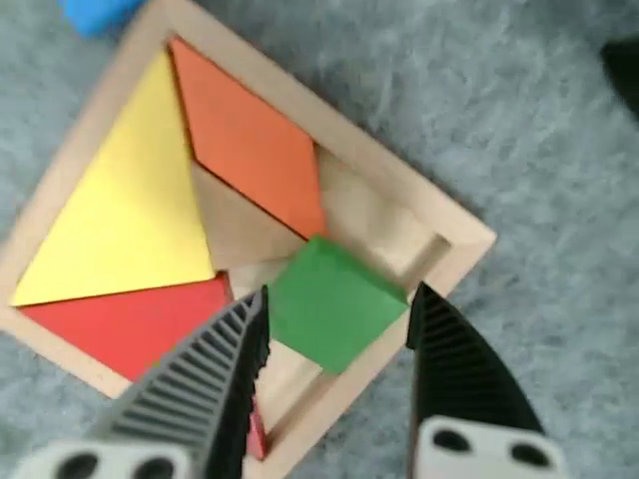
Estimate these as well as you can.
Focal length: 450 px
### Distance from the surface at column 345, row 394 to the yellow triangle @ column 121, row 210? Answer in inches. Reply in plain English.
Straight-line distance, the yellow triangle @ column 121, row 210 to the surface at column 345, row 394: 3.8in.

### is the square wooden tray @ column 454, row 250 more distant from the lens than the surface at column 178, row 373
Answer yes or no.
Yes

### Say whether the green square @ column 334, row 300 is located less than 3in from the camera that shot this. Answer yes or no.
No

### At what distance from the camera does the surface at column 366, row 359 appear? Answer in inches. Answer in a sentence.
The camera's distance to the surface at column 366, row 359 comes out to 6.0in.

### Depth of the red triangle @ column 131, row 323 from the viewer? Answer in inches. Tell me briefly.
The red triangle @ column 131, row 323 sits 5.7in from the camera.

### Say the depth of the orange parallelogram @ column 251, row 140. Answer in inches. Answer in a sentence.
The distance between the lens and the orange parallelogram @ column 251, row 140 is 5.1in.

